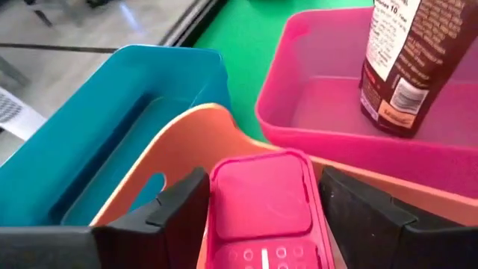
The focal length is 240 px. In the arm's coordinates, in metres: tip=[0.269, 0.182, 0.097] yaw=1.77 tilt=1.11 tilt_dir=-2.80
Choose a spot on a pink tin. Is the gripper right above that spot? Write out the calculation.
Pink tin: at (261, 205)
Going straight down, the gripper lands at: (263, 179)
Error right in the image ≈ -0.002 m
Error up in the image ≈ -0.014 m
Image right, in the arm's axes = (cos(yaw), sin(yaw)) = (cos(1.77), sin(1.77)) = (-0.198, 0.980)
Image up, in the arm's axes = (-sin(yaw), cos(yaw)) = (-0.980, -0.198)
Move = error right * image right + error up * image up = -0.002 * (-0.198, 0.980) + (-0.014) * (-0.980, -0.198) = (0.014, 0.001) m
Target = tip + move = (0.269, 0.182) + (0.014, 0.001) = (0.283, 0.183) m
Distance to move = sqrt(0.014^2 + 0.001^2) = 0.014 m
Lined up (within 0.02 m)? 0.014 < 0.02, so yes
